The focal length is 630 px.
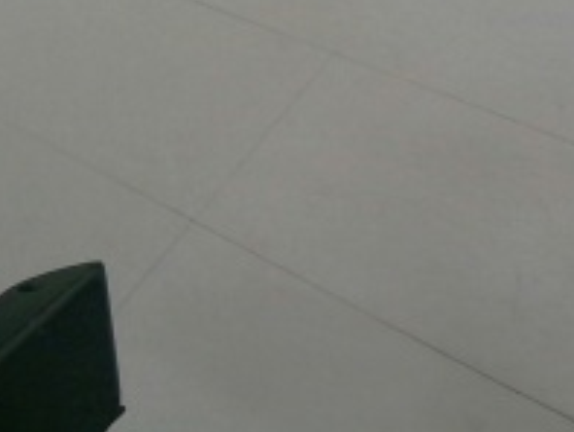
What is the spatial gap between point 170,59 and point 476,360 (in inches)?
7.01

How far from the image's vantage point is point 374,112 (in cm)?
24.2

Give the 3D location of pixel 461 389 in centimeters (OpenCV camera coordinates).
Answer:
(5.1, 5.1, 17.8)

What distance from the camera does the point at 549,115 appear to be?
22.8 centimetres

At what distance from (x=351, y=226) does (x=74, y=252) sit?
0.097 m

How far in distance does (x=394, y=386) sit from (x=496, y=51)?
0.473 feet

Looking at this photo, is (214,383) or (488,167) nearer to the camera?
(214,383)

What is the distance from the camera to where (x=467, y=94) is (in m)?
0.239

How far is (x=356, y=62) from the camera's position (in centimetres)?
25.8

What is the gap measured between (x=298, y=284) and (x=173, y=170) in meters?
0.070

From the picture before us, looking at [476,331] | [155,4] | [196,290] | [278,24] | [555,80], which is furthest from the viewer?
[155,4]

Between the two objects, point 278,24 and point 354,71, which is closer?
point 354,71

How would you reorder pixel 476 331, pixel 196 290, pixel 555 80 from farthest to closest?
pixel 555 80 > pixel 196 290 > pixel 476 331

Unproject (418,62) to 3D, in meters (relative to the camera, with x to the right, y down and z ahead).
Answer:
(0.053, -0.061, 0.252)

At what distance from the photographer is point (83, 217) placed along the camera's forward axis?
9.36 inches

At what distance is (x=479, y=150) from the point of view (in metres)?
0.224

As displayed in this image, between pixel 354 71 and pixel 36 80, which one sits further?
pixel 36 80

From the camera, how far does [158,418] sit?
191 mm

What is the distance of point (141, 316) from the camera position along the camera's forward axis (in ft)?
0.692

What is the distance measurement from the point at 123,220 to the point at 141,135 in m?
0.039

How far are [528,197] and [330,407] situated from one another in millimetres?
98

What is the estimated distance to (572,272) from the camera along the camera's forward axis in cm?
19.1

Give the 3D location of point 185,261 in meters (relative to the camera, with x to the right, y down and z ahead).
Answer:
(-0.034, 0.016, 0.220)
